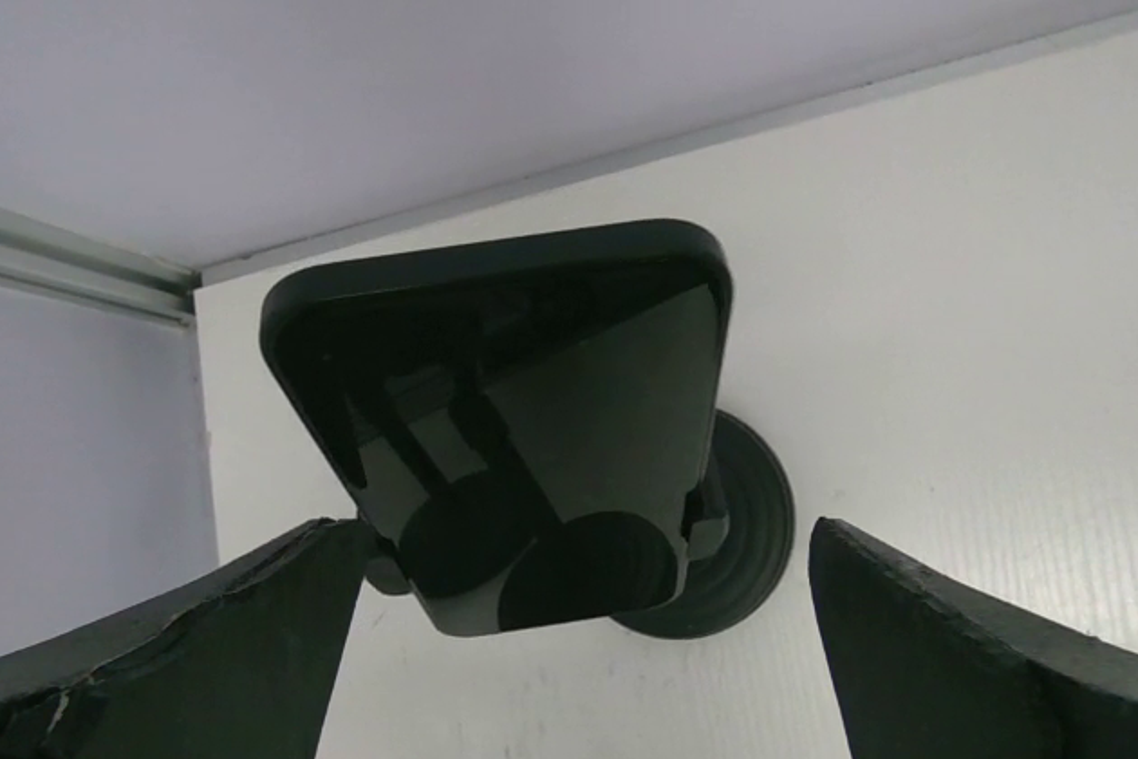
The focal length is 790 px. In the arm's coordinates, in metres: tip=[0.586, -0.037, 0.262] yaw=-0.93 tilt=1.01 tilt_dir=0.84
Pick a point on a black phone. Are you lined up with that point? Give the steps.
Black phone: pixel (519, 398)
Where the gripper would land if it went straight down: (623, 534)
Offset right in the picture: about -0.003 m
Offset up in the picture: about 0.024 m
Picture right, in the arm's axes = (cos(yaw), sin(yaw)) = (cos(-0.93), sin(-0.93)) = (0.598, -0.802)
Picture up, in the arm's axes = (-sin(yaw), cos(yaw)) = (0.802, 0.598)
Move = offset right * picture right + offset up * picture up = -0.003 * (0.598, -0.802) + 0.024 * (0.802, 0.598) = (0.017, 0.017) m
Target = tip + move = (0.586, -0.037) + (0.017, 0.017) = (0.603, -0.020) m
Length of the move = sqrt(0.017^2 + 0.017^2) = 0.024 m
Lined up (within 0.02 m)? 0.024 >= 0.02, so no
